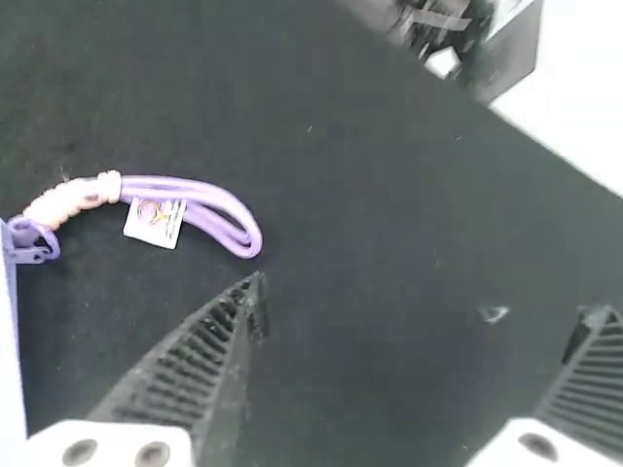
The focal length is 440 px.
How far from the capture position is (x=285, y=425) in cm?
24.4

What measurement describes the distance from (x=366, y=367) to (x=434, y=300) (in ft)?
0.23

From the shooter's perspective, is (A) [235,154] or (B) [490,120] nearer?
(A) [235,154]

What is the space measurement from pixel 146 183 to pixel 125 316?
75mm

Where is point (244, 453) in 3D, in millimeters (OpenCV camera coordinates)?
(-32, 118, 233)

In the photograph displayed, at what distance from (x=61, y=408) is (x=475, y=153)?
1.085 ft

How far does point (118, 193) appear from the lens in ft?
0.80

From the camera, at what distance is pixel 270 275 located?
0.27m

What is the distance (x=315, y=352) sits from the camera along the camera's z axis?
0.26 m

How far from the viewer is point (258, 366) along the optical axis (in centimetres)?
25.1

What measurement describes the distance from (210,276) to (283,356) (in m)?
0.06

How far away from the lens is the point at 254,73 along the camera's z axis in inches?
12.27

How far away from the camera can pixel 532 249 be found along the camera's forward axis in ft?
1.15

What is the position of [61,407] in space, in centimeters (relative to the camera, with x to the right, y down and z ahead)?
(-11.7, 8.6, 21.3)

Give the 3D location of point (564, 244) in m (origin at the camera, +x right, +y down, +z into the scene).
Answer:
(0.212, 0.013, 0.364)

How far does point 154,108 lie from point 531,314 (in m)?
0.30

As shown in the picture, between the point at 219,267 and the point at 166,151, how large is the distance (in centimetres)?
7.9

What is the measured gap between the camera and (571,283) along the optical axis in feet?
1.16

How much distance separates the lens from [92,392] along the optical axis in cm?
21.9

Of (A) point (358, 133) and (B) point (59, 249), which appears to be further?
(A) point (358, 133)
